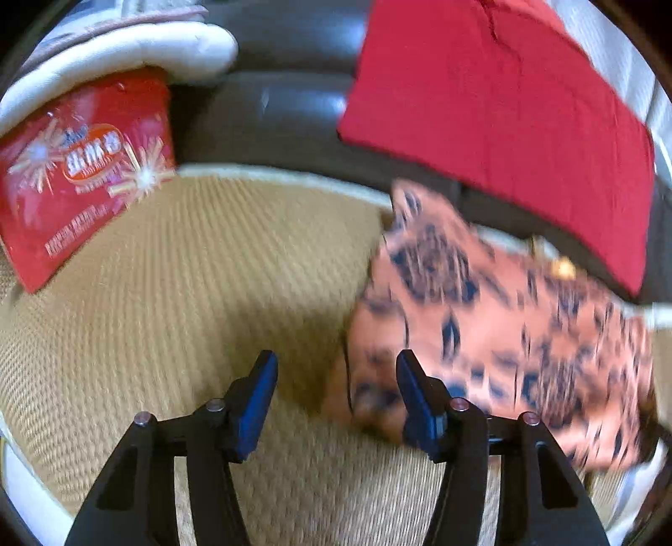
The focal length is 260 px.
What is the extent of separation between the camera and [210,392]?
15.5 cm

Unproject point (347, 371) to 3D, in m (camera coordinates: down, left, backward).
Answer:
(0.058, -0.008, -0.168)

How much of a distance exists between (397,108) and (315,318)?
14.18 inches

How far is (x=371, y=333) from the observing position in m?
0.179

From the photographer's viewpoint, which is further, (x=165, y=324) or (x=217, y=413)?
(x=165, y=324)

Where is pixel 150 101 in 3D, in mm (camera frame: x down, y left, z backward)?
(-257, 257, -217)

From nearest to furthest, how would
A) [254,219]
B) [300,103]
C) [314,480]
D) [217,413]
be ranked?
[217,413], [314,480], [254,219], [300,103]

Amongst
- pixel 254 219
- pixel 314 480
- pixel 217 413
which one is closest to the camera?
pixel 217 413

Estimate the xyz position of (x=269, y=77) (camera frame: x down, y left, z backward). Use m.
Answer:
(-0.361, 0.114, -0.327)

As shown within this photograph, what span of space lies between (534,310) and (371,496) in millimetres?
214

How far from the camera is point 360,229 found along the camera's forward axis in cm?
28.6

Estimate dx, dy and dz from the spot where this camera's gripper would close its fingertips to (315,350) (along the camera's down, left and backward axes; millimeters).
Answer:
(13, 15, -58)

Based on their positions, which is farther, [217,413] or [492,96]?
[492,96]

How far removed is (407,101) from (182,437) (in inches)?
18.47

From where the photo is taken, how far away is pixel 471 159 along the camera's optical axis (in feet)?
1.174

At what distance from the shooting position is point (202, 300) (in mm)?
199

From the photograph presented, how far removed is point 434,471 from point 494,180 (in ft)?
1.456

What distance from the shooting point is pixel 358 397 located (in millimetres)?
155

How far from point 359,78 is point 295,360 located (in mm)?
423

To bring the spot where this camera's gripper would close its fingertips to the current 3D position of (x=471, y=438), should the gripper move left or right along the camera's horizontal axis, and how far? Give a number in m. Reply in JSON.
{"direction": "right", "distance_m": 0.040}

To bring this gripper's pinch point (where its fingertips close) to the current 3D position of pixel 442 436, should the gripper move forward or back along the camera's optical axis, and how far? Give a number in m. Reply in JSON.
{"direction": "back", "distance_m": 0.064}

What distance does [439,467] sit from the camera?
136mm

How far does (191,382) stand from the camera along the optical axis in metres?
0.156

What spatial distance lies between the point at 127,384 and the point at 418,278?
0.833ft

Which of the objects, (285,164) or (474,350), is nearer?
(474,350)

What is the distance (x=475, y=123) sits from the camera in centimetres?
32.5

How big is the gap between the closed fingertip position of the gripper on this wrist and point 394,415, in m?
0.060
